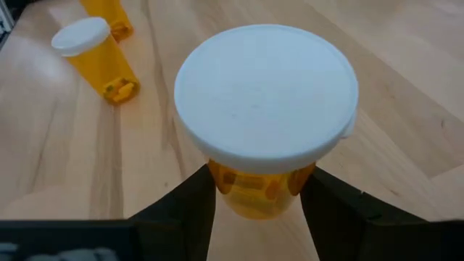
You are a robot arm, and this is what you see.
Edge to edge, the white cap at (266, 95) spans 4.2 centimetres.
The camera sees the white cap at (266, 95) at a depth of 5.5 centimetres.
